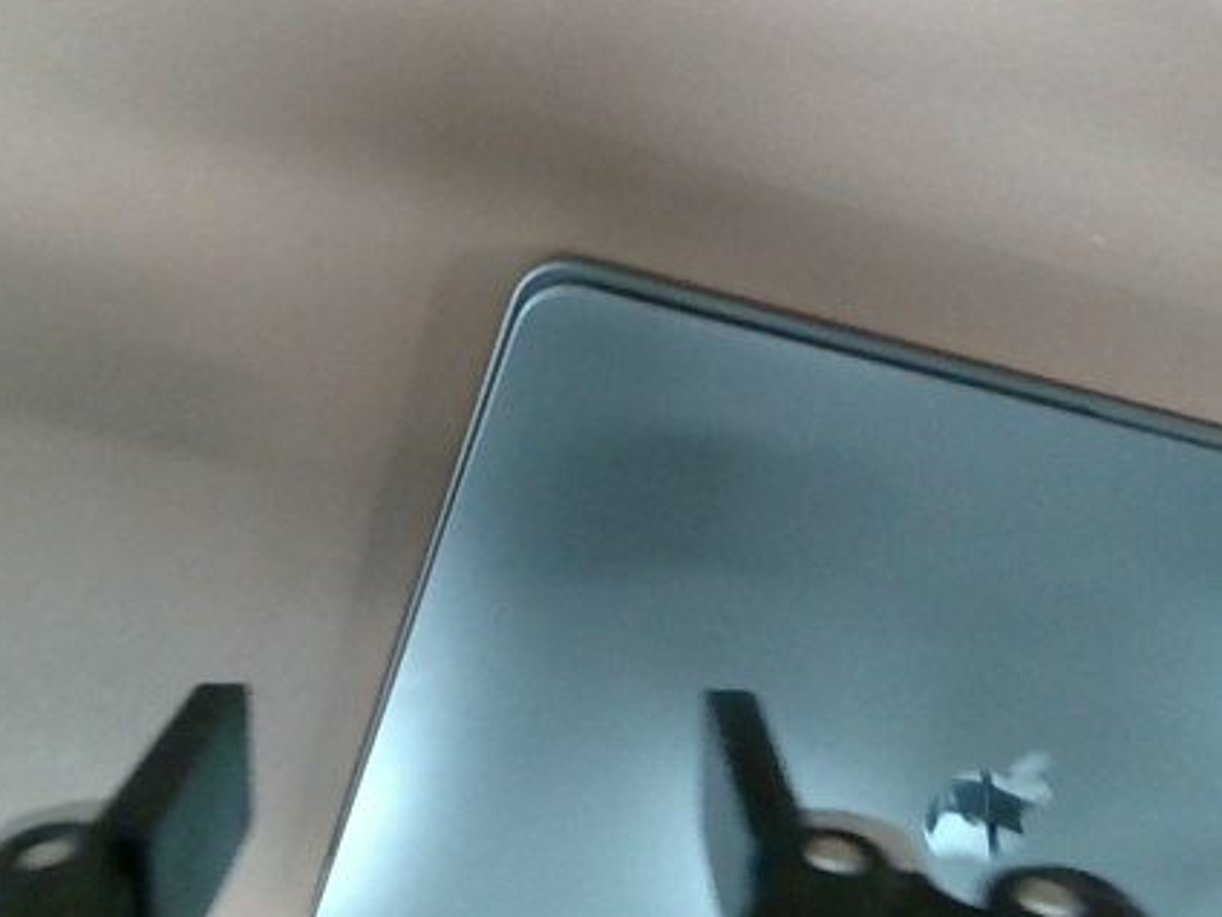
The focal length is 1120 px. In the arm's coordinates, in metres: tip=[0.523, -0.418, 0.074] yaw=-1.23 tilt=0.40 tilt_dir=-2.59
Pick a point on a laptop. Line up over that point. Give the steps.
Laptop: at (1160, 632)
Spot straight below the gripper: (461, 464)
Offset right in the image ≈ 0.164 m
Offset up in the image ≈ -0.060 m
Image right, in the arm's axes = (cos(yaw), sin(yaw)) = (cos(-1.23), sin(-1.23)) = (0.334, -0.942)
Image up, in the arm's axes = (-sin(yaw), cos(yaw)) = (0.942, 0.334)
Move = offset right · image right + offset up · image up = 0.164 · (0.334, -0.942) + (-0.060) · (0.942, 0.334) = (-0.002, -0.175) m
Goal = tip + move = (0.523, -0.418) + (-0.002, -0.175) = (0.521, -0.593) m
Length of the move = √((-0.002)² + (-0.175)²) = 0.175 m
Lined up before the move (within 0.02 m)? 0.175 ≥ 0.02, so no
